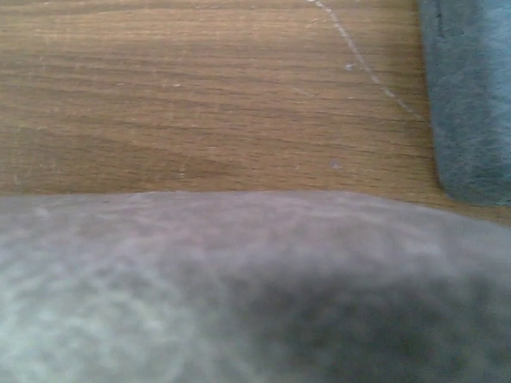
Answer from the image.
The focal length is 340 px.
Q1. How far should I advance the hand so its fingertips are level with the grey case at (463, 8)?
A1. Measured along the approach axis, the fingertips are short of the grey case by 1.4 centimetres.

Q2. Would the gripper have to move left or right to meet the grey case?
A2. To line up with the grey case, the gripper must shift right.

Q3. In the gripper's own coordinates, how far up or down is the grey case from its approach axis?
A3. On the wrist cam picture, the grey case is away from where the fingers aim, vertically, by 7.4 centimetres up.

